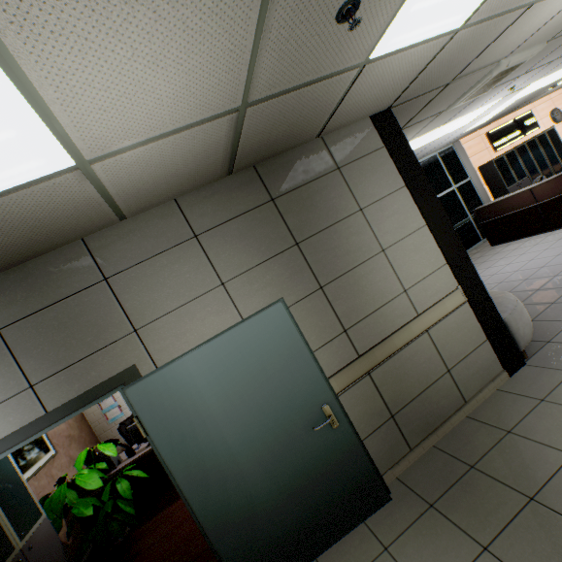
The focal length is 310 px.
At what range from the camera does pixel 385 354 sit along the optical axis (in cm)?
308

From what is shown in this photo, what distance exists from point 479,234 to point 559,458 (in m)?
9.25

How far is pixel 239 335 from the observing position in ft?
8.54

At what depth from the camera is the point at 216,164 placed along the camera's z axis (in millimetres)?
2552

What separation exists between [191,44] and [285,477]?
295 centimetres

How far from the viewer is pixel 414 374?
318 cm

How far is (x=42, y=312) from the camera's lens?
2423 mm

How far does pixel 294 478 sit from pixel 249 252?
6.52 feet

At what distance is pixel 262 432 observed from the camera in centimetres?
257

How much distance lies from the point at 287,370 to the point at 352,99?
2427 mm

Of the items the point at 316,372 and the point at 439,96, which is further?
the point at 439,96

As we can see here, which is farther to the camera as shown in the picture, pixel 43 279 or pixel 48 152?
pixel 43 279

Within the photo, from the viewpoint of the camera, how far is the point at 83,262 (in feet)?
8.33

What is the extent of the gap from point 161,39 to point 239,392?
2302 mm

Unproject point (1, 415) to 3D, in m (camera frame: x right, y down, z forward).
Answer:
(-2.05, 0.99, 2.28)

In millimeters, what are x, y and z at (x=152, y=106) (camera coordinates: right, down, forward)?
(-637, -867, 1560)

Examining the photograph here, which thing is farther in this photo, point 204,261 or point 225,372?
point 204,261

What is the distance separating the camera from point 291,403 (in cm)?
263

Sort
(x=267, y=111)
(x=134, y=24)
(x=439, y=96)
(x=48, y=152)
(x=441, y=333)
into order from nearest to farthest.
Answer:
(x=134, y=24) → (x=48, y=152) → (x=267, y=111) → (x=441, y=333) → (x=439, y=96)

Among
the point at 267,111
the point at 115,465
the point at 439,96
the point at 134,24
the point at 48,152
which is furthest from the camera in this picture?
the point at 115,465

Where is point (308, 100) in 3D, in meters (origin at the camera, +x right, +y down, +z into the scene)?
(0.20, -1.35, 2.34)

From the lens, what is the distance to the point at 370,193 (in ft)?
10.9

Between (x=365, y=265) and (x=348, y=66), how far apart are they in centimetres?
172
